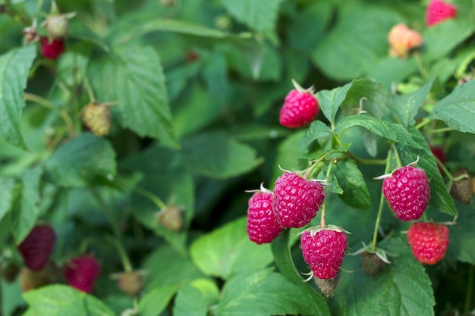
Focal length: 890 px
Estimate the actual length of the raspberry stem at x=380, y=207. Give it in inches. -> approx. 1.7 in
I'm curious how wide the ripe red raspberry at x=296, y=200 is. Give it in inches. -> approx. 0.8 in
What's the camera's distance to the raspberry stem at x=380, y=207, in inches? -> approx. 14.3 in
